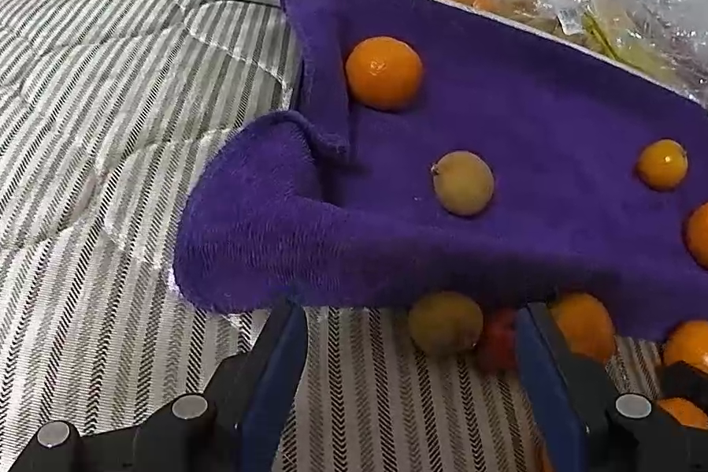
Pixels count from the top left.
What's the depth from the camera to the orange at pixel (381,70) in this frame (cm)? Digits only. 23.8
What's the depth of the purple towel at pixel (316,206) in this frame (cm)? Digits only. 15.0
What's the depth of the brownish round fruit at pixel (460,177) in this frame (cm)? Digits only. 20.5
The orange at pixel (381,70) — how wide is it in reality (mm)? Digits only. 40
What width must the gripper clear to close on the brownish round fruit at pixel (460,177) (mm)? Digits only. 26
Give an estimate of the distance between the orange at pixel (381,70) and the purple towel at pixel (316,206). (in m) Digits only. 0.110
